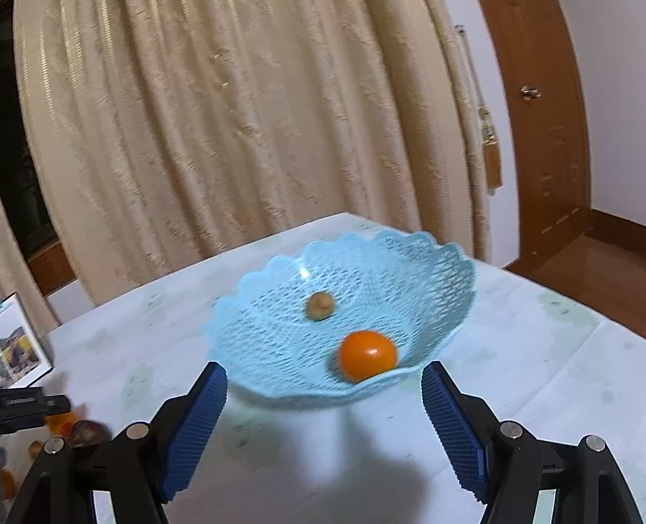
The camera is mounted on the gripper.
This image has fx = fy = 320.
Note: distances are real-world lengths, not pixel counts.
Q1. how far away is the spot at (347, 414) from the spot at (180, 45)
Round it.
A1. 86 centimeters

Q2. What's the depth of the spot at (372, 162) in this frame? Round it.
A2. 84 centimeters

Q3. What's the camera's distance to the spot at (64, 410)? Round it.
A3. 21 centimeters

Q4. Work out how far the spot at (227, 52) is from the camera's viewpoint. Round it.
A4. 56 centimeters

